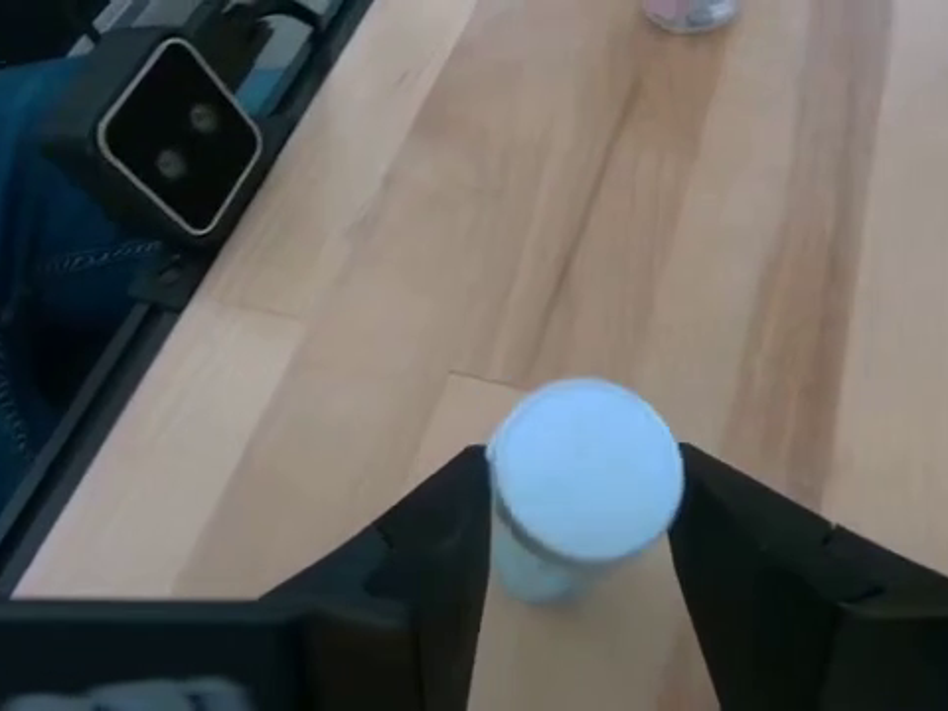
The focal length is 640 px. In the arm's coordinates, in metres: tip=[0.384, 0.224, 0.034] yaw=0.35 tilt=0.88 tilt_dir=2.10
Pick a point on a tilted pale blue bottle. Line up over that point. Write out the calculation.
Tilted pale blue bottle: at (575, 484)
Going straight down, the gripper lands at: (575, 466)
Gap right in the image ≈ 0.003 m
Gap up in the image ≈ -0.011 m
Image right, in the arm's axes = (cos(yaw), sin(yaw)) = (cos(0.35), sin(0.35)) = (0.939, 0.343)
Image up, in the arm's axes = (-sin(yaw), cos(yaw)) = (-0.343, 0.939)
Move = gap right × image right + gap up × image up = 0.003 × (0.939, 0.343) + (-0.011) × (-0.343, 0.939) = (0.007, -0.009) m
Goal = tip + move = (0.384, 0.224) + (0.007, -0.009) = (0.391, 0.215) m
Length of the move = √(0.007² + (-0.009)²) = 0.011 m
Lined up already (within 0.02 m)? 0.011 < 0.02, so yes
